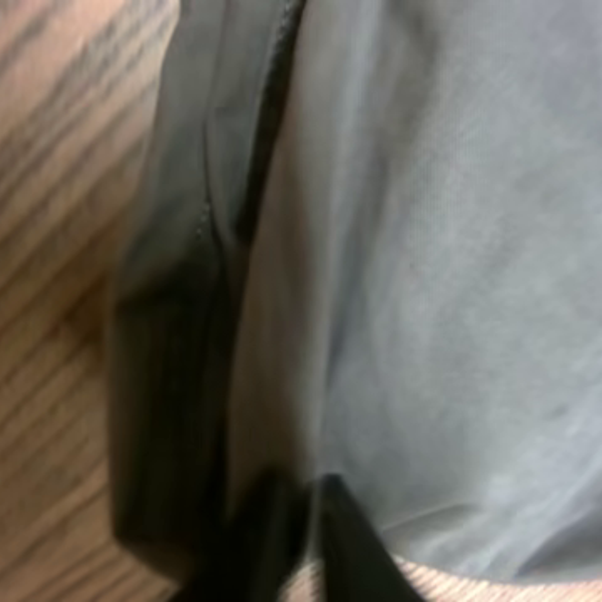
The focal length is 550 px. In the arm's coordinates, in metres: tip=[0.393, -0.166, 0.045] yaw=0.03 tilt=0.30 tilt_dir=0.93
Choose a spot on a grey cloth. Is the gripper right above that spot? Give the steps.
Grey cloth: at (512, 315)
Going straight down, the gripper lands at: (270, 404)
Error right in the picture ≈ 0.066 m
Error up in the picture ≈ 0.018 m
Picture right, in the arm's axes = (cos(yaw), sin(yaw)) = (cos(0.03), sin(0.03)) = (1.000, 0.030)
Picture up, in the arm's axes = (-sin(yaw), cos(yaw)) = (-0.030, 1.000)
Move = error right × picture right + error up × picture up = 0.066 × (1.000, 0.030) + 0.018 × (-0.030, 1.000) = (0.065, 0.020) m
Goal = tip + move = (0.393, -0.166) + (0.065, 0.020) = (0.458, -0.146) m
Distance to move = √(0.065² + 0.020²) = 0.068 m
Lined up (within 0.02 m)? 0.068 ≥ 0.02, so no
